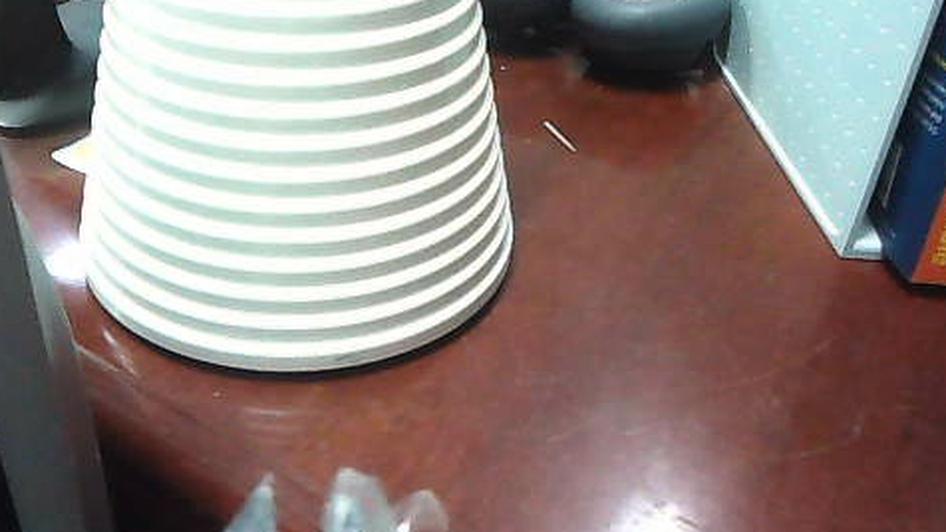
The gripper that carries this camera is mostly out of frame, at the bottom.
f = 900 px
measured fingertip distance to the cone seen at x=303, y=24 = 18.5 cm.
